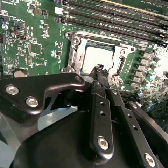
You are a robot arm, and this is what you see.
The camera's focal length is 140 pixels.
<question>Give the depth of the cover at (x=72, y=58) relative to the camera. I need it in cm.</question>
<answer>Approximately 20.3 cm.</answer>
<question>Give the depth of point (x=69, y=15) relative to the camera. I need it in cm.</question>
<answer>Approximately 17.7 cm.</answer>
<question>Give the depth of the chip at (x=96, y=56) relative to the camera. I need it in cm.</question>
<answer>Approximately 20.0 cm.</answer>
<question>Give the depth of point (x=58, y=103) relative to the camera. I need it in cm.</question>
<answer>Approximately 10.8 cm.</answer>
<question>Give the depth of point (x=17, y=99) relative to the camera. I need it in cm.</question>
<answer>Approximately 7.1 cm.</answer>
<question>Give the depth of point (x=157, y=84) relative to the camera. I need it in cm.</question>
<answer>Approximately 22.9 cm.</answer>
